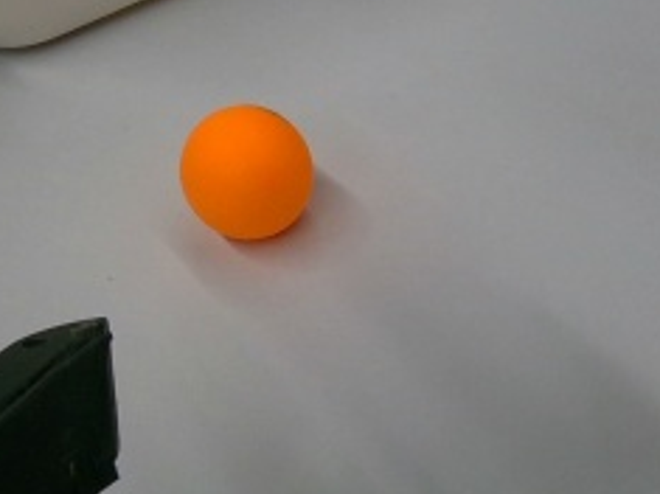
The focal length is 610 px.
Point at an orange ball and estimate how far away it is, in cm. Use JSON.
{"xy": [245, 155], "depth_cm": 17.2}
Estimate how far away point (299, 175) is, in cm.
18.0
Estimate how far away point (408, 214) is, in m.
0.20
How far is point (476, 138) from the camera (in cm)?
22.1
